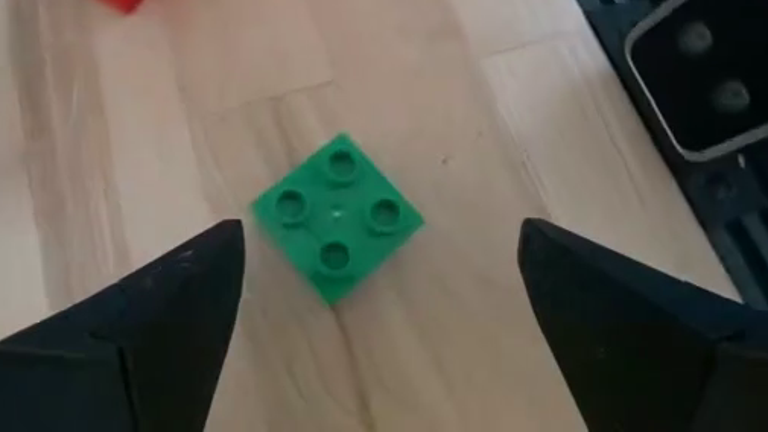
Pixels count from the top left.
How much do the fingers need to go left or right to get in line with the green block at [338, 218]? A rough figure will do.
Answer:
0.01 m to the left
